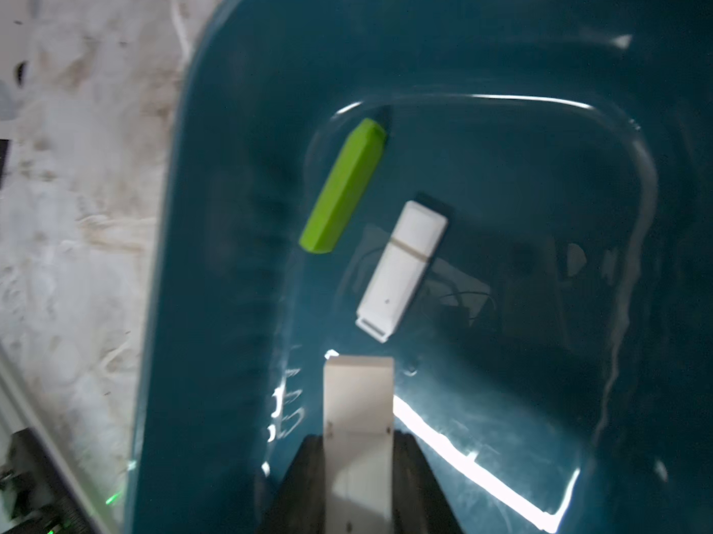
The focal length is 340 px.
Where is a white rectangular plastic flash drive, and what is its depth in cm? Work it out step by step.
Location: (420, 226)
Endpoints: (368, 334), (429, 209)
Span in pixels = √((429 − 368)² + (334 − 209)²) = 139 px
Real span ≈ 5.5 cm
Distance from the camera = focal length × real span ÷ span in pixels = 340 × 5.5 ÷ 139 = 13.5 cm
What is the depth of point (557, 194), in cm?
11.9
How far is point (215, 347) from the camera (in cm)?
13.9
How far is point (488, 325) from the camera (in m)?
0.129
